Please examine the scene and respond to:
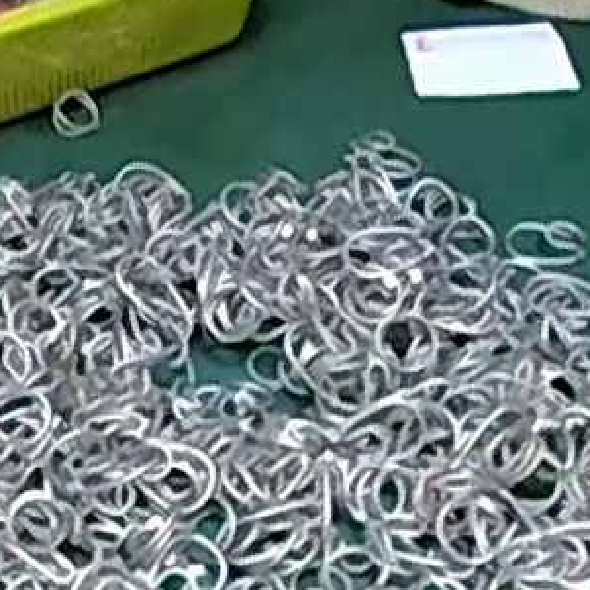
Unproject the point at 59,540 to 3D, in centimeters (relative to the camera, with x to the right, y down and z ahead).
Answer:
(-7.7, 8.0, 44.4)

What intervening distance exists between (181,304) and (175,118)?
150 mm

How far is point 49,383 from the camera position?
0.485 meters

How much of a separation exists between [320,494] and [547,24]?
1.042 ft

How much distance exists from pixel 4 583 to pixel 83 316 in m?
0.117

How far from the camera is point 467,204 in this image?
0.582 meters

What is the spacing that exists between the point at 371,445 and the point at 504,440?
0.046 m

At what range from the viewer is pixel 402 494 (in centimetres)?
46.9

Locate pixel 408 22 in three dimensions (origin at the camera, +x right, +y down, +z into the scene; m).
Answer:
(0.056, -0.135, 0.697)

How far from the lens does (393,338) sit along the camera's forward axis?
51.1 cm

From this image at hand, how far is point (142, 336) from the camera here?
1.680 ft

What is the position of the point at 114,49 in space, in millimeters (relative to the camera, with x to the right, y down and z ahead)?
(-84, -114, 639)

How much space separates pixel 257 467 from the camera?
0.469m

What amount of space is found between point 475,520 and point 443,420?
4.1 cm

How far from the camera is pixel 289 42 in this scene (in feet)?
2.279

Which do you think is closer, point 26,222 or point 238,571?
point 238,571

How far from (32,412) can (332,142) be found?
221mm

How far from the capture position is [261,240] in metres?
0.537

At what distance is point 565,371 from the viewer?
0.504 meters
